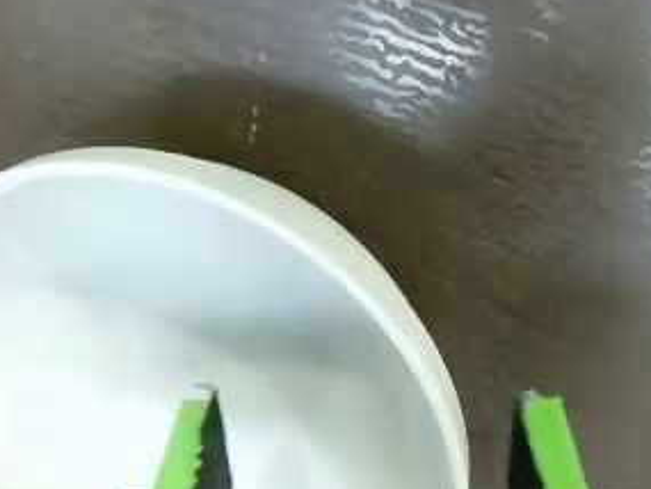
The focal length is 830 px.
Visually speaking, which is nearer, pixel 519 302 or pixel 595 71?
pixel 595 71

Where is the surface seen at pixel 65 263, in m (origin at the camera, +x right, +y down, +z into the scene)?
(-0.048, 0.004, 0.150)

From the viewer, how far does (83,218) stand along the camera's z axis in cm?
14.5

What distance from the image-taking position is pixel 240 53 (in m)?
0.163

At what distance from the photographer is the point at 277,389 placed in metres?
0.164

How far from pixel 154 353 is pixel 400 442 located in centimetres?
5.1

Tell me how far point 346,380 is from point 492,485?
6.0cm

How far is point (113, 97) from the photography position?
0.172 m

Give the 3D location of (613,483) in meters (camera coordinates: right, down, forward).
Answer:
(0.066, 0.056, 0.181)

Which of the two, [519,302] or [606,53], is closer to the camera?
[606,53]

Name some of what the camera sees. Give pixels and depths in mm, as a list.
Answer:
- white bowl (117, 350): 160 mm

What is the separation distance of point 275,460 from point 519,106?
8.6 centimetres

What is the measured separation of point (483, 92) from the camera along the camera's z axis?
0.156 meters

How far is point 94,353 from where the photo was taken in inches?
6.26

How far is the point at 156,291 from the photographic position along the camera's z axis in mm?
156

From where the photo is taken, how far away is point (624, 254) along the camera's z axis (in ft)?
0.530

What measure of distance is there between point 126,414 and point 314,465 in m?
0.039
